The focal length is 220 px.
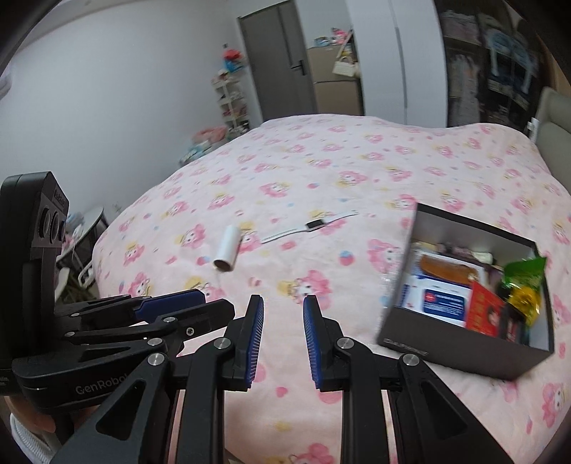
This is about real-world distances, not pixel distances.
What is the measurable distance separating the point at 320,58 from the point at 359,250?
2134mm

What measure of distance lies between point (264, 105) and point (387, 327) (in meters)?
3.212

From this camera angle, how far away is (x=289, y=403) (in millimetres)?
244

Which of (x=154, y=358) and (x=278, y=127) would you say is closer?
(x=154, y=358)

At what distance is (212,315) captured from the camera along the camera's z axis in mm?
128

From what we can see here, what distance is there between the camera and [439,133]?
764 millimetres

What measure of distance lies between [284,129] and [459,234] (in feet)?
3.527

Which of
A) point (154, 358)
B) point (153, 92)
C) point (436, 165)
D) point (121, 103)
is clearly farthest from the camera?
point (153, 92)

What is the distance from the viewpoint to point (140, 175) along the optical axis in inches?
71.53

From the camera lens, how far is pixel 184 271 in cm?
45.2

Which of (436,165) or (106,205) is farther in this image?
(106,205)

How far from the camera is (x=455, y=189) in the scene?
50.6cm

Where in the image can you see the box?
(460,343)

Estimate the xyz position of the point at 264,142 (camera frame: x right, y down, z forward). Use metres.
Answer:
(-0.090, -0.510, 1.025)

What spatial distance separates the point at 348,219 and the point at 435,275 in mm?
250

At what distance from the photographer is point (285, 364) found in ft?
0.951

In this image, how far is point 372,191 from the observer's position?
565 millimetres

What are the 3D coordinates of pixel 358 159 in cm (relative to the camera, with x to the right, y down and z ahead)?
(27.8, -31.0, 72.6)
